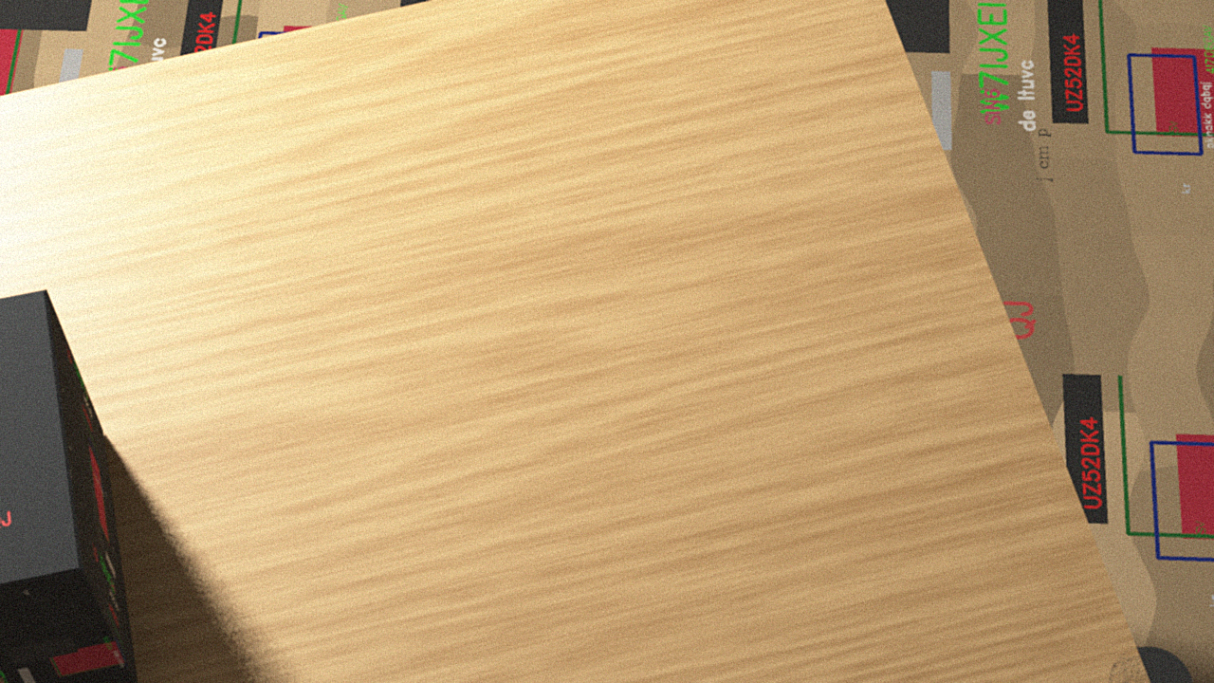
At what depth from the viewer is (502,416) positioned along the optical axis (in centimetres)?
71.1

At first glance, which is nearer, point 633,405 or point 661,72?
point 633,405

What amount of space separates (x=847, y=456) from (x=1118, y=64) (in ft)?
2.258

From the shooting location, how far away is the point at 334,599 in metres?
0.686

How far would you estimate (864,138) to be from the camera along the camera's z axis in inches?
29.62

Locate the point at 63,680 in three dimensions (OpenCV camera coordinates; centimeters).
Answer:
(-13.3, 8.3, 65.7)

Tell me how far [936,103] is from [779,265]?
0.619 m

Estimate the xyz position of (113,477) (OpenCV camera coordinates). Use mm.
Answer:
(-130, 36, 705)

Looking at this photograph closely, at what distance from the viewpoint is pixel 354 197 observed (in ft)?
2.449

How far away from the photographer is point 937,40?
4.435 feet

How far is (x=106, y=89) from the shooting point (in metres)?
0.767

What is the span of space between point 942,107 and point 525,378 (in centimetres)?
65.5

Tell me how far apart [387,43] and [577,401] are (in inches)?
5.13

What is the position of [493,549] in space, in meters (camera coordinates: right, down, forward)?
(-0.029, 0.054, 0.692)

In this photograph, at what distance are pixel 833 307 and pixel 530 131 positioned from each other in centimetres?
10.1

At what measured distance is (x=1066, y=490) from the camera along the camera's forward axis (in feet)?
2.284

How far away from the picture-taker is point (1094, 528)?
1.215m

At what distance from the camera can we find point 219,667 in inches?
26.67

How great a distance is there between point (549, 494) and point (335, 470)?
0.186 ft
